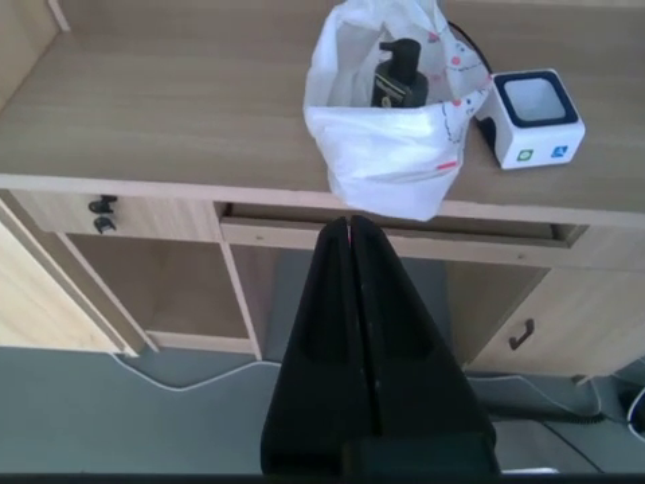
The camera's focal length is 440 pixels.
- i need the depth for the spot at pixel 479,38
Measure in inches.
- Roughly 29.6 in.
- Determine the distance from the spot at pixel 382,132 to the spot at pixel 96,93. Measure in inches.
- Approximately 17.3 in.
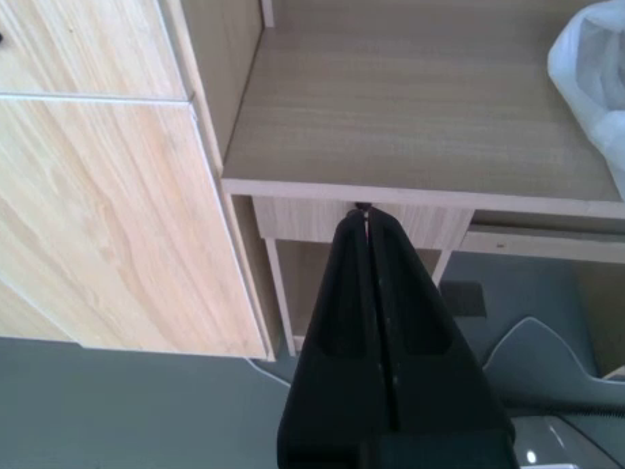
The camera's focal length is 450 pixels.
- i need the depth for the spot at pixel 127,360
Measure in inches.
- Roughly 44.9 in.
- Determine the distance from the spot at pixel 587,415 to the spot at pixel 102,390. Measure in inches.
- Approximately 45.7 in.
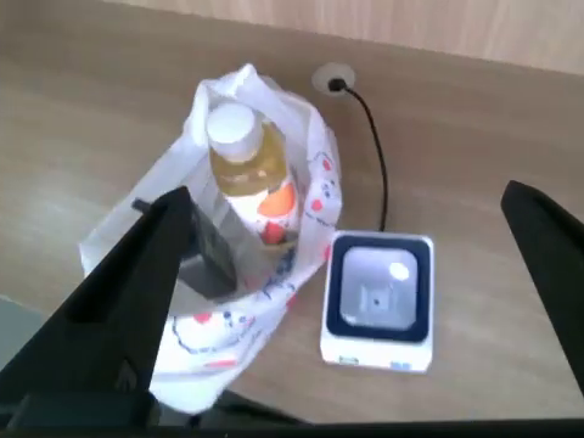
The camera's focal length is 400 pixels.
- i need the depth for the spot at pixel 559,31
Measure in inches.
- Roughly 17.1 in.
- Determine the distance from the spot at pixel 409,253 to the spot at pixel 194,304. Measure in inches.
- Approximately 8.1 in.
